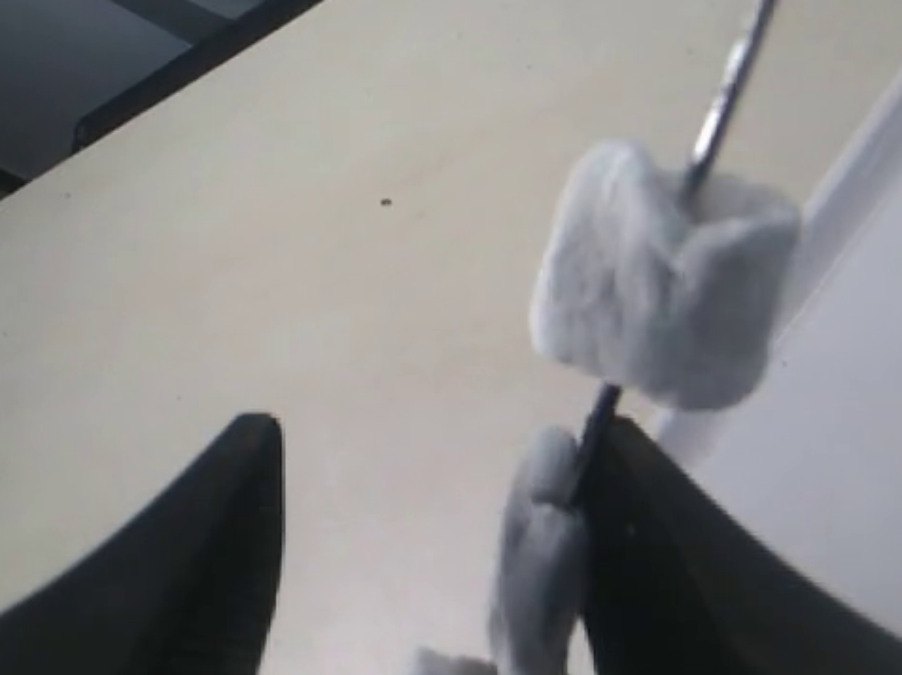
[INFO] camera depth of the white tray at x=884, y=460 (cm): 27.6
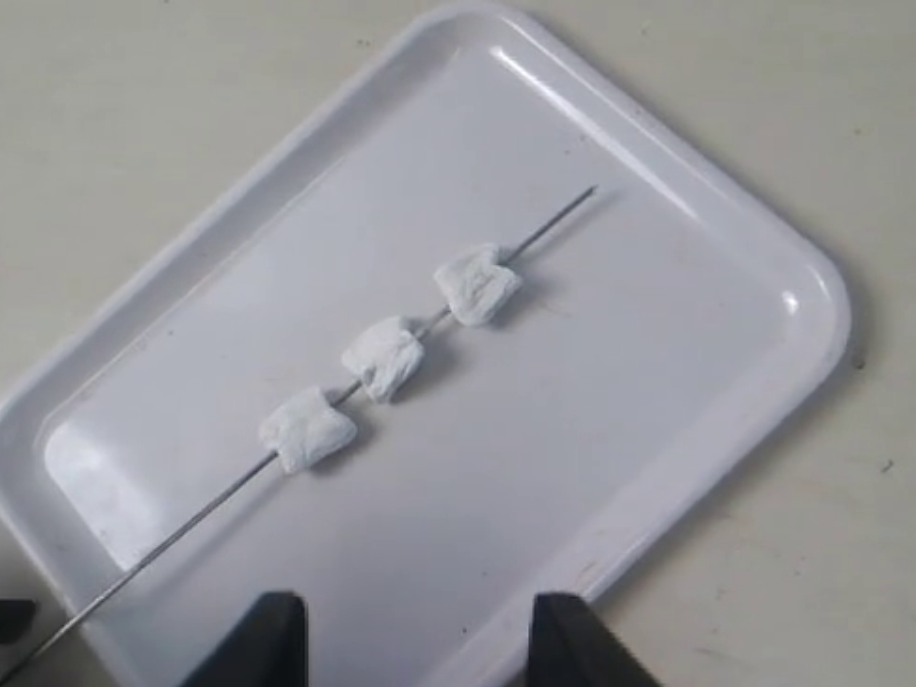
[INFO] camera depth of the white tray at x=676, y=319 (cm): 30.8
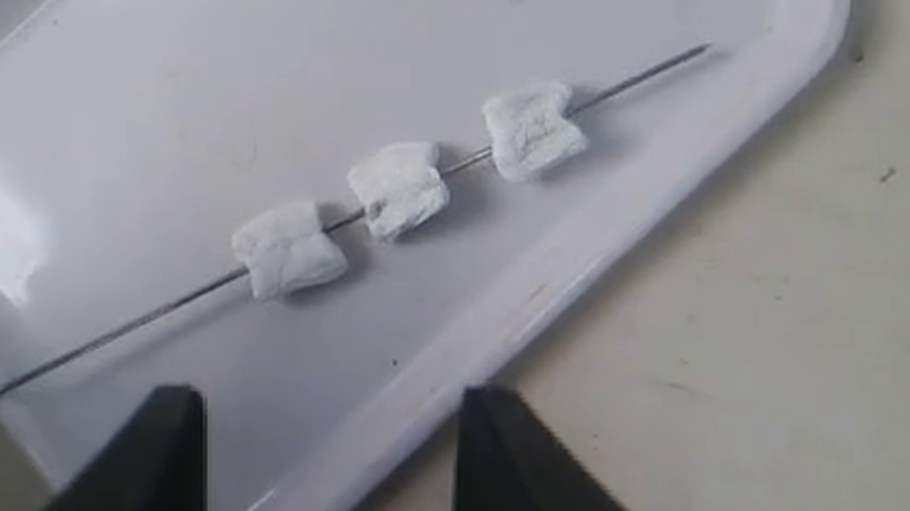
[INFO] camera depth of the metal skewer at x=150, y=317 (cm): 31.2
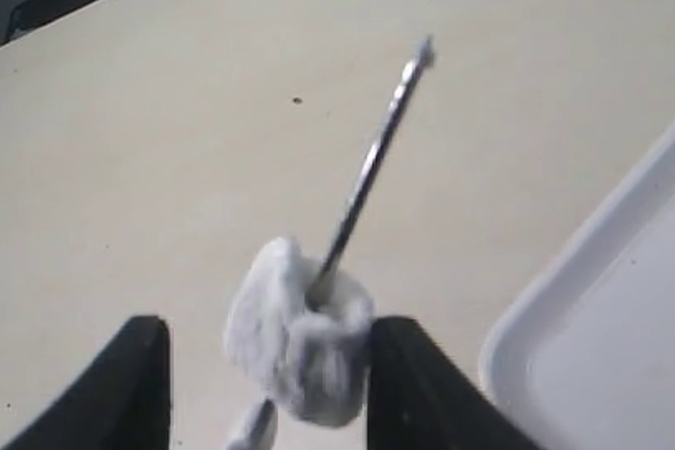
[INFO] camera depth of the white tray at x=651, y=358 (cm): 31.2
